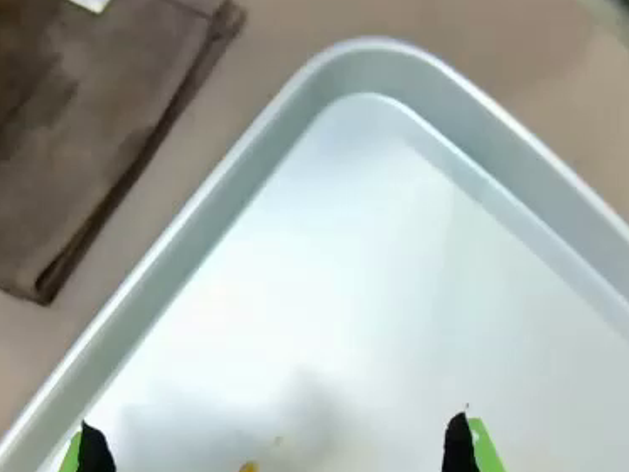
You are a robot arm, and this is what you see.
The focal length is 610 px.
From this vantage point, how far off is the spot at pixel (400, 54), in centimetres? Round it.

The depth is 26 cm.

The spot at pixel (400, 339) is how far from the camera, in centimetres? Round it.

Approximately 26 cm.

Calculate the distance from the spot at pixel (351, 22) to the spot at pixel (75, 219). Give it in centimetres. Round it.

The distance is about 16 cm.

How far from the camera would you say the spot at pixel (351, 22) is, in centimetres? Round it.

29 cm.

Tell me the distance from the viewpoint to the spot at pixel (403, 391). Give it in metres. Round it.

Approximately 0.26 m.

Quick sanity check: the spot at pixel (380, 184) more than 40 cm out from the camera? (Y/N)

N

